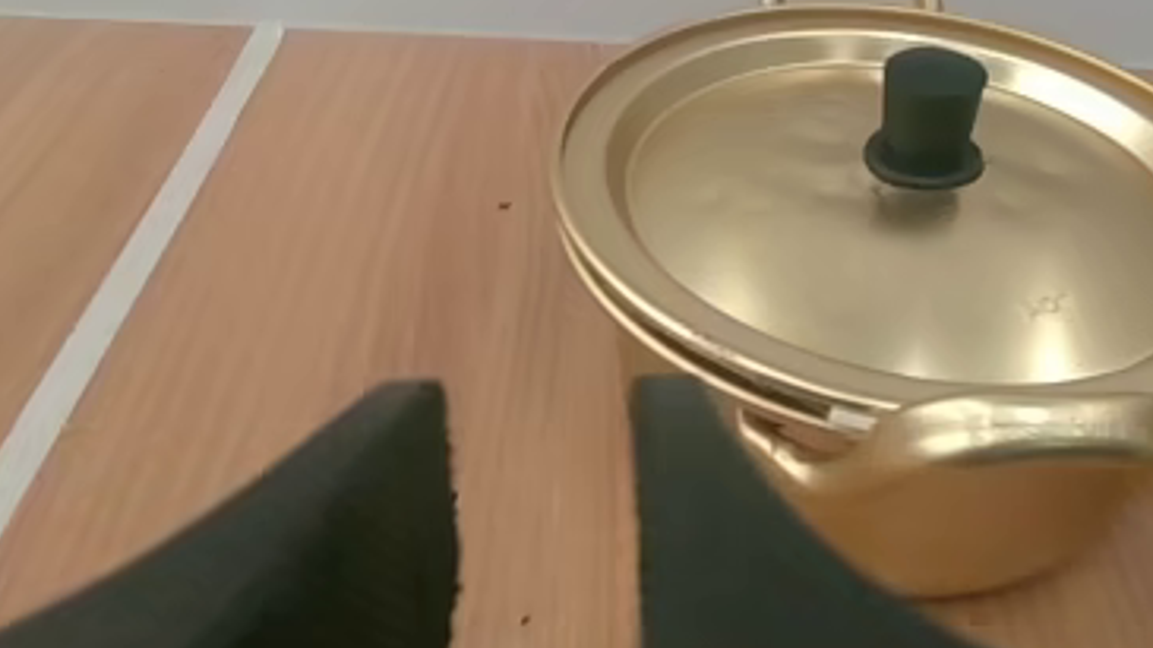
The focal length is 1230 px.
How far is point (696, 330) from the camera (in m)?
0.233
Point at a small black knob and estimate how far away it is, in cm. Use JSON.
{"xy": [923, 153], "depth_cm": 27.4}
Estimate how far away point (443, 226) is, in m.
0.385
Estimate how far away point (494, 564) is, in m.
0.275
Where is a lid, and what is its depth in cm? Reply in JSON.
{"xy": [873, 210], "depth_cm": 26.7}
